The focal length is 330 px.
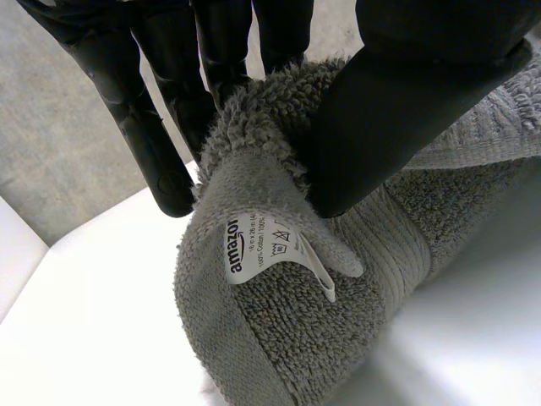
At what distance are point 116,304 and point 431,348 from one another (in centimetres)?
28.7

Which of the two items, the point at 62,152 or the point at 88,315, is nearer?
the point at 88,315

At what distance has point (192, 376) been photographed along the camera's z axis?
0.639 feet

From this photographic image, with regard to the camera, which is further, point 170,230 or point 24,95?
point 24,95

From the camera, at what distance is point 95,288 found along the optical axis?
0.380 metres

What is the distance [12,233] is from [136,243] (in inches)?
11.85

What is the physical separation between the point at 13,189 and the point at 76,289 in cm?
34.8

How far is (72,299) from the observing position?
1.256 ft

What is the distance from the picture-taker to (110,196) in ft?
2.208

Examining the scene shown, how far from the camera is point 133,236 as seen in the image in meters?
0.466

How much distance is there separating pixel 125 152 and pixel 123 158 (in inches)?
0.50

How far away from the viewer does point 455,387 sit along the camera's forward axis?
12.2 cm

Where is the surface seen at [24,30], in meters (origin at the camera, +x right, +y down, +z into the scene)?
(-0.413, -0.293, 0.551)

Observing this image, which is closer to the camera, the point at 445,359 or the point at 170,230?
the point at 445,359

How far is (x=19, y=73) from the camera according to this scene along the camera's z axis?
1.854ft

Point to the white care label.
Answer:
(262,249)

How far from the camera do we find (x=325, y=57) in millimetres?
744

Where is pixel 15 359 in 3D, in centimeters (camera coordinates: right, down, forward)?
(-25.1, 15.1, 32.3)
